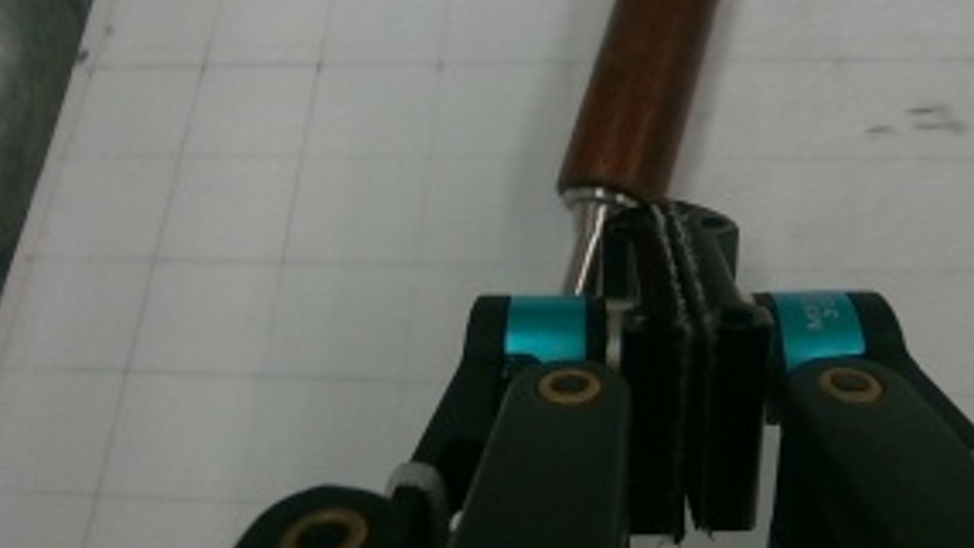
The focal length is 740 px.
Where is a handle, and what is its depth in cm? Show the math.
Position in the image: (665, 22)
Edge pixels: (618, 0), (710, 24)
Apparent size = sqrt((710 - 618)^2 + (24 - 0)^2) = 95 px
Actual size: about 1.7 cm
Distance = focal length * actual size / apparent size = 740 * 1.7 / 95 = 13.2 cm
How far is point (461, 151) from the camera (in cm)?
13.3
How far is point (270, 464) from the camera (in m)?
0.116
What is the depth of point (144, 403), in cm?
12.1
